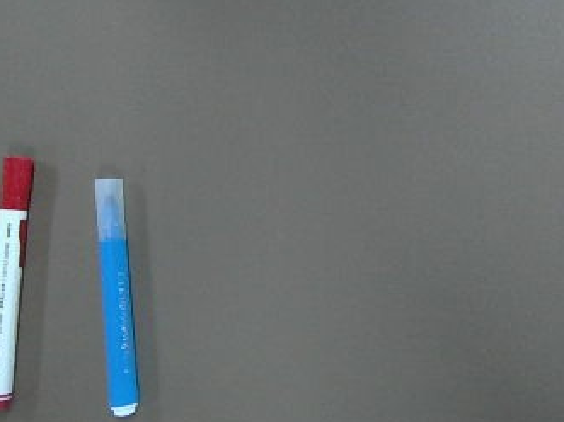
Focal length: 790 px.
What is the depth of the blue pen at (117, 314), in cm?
44.1
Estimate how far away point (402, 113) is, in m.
0.439
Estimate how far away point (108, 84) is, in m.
0.460
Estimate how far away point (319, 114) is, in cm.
44.5
